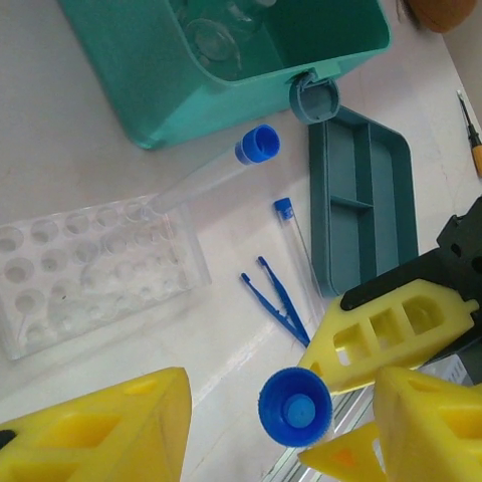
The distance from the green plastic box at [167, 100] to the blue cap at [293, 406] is 21.6cm.
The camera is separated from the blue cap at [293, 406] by 8.9cm.
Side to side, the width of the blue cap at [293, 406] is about 1.7cm.
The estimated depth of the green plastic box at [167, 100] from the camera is 24.9cm.
